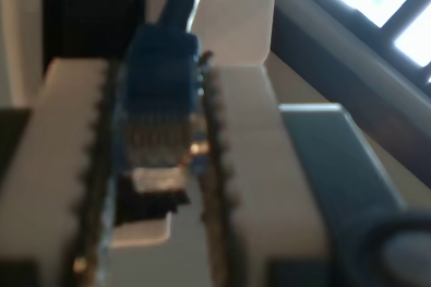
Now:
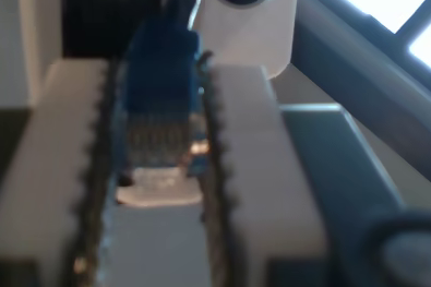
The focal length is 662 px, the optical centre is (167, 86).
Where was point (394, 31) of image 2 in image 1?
[380, 25]
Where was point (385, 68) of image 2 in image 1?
[371, 62]
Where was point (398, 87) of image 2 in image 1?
[384, 81]
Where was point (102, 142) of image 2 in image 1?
on the gripper
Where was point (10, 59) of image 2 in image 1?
out of view
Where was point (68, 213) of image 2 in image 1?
on the gripper
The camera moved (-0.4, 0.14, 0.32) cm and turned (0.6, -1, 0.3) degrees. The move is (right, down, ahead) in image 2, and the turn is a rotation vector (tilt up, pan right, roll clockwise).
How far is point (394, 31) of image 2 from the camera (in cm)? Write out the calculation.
In image 1: (380, 25)
Lens distortion: small
Corrected for the turn = (380, 25) rotated by (-0.6, 1, -0.3) degrees = (392, 31)
Shift in x = 392 - 394 = -2 px, too small to triangulate
Estimated depth: about 225.4 cm
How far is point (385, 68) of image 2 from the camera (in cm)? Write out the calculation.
In image 1: (371, 62)
Lens distortion: small
Corrected for the turn = (371, 62) rotated by (-0.6, 1, -0.3) degrees = (384, 68)
Shift in x = 384 - 385 = -1 px, too small to triangulate
Estimated depth: about 220.0 cm
